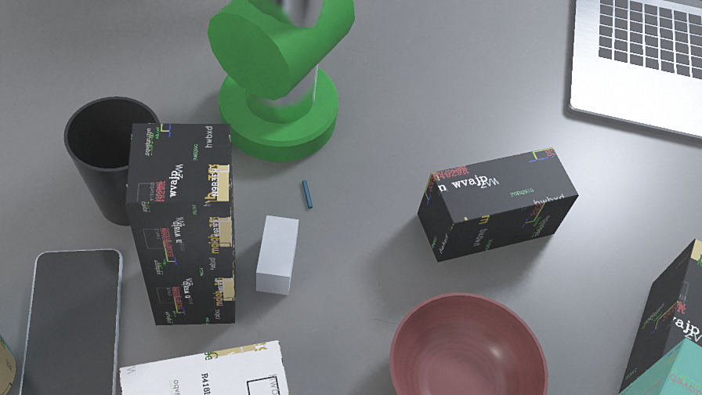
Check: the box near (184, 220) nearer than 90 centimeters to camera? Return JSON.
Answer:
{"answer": true}
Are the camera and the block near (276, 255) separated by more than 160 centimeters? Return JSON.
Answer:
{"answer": false}
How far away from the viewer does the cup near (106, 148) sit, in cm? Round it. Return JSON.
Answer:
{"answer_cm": 75}
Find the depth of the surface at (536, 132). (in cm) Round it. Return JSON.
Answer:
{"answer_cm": 88}
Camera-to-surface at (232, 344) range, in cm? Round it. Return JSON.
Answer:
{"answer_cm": 71}
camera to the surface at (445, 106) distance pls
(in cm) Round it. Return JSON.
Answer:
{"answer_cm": 89}
